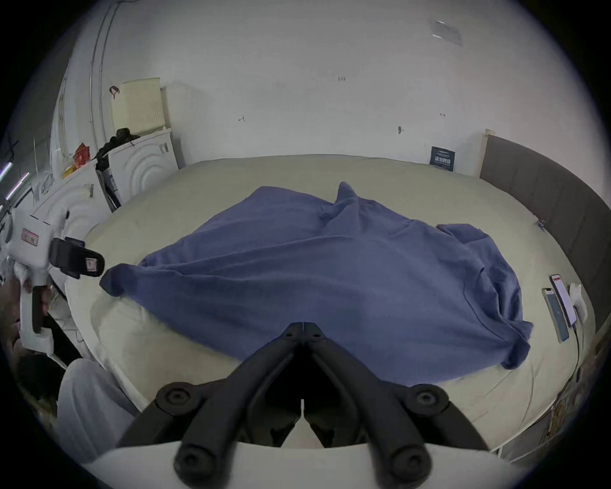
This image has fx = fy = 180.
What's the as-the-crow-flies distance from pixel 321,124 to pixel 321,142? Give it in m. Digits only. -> 0.109
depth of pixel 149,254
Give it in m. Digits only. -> 0.292
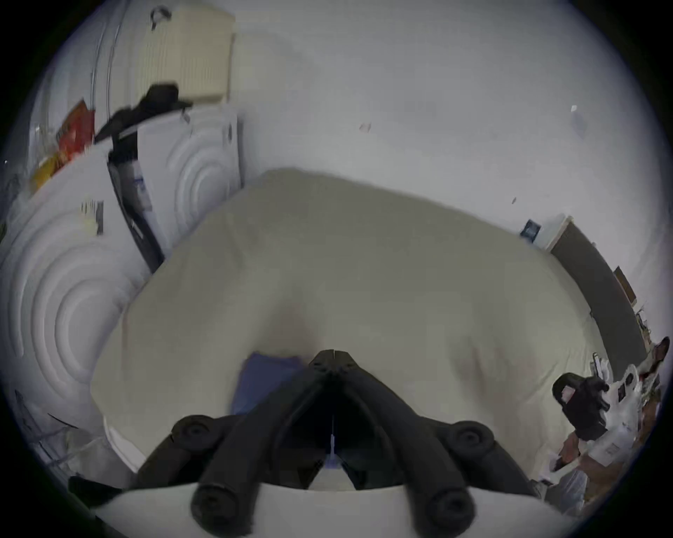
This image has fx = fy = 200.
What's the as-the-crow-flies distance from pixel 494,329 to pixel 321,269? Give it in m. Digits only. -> 0.471
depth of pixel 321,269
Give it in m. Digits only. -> 0.450
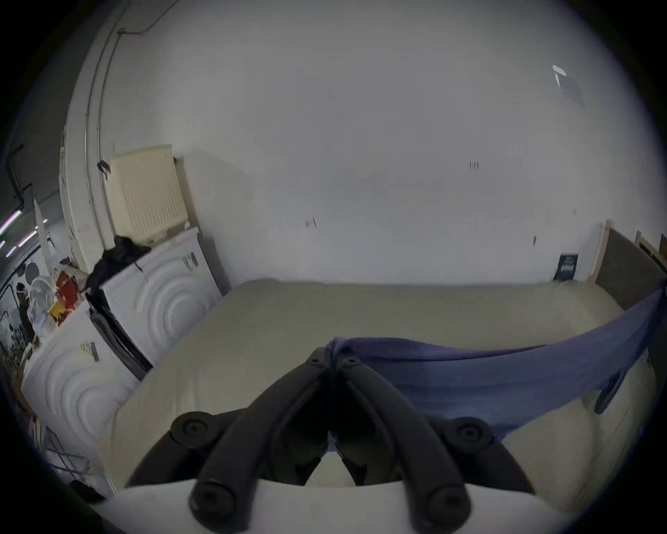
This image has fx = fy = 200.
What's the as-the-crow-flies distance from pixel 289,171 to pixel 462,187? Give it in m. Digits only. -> 0.646
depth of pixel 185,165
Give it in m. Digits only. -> 0.789
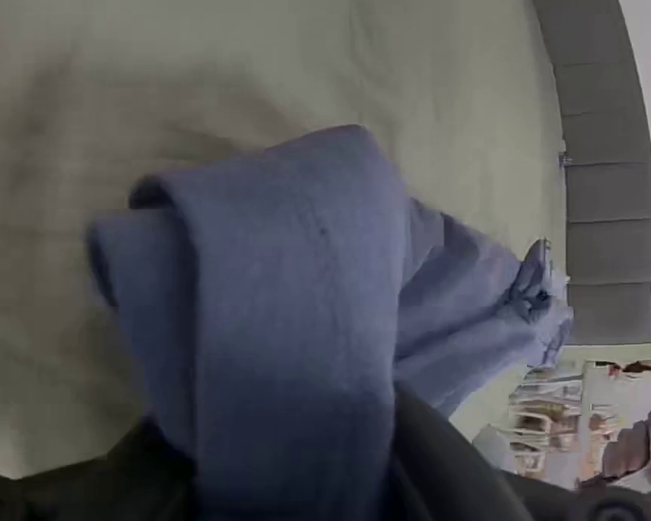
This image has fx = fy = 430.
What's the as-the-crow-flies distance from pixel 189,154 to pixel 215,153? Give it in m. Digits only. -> 0.009
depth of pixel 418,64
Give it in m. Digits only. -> 0.244
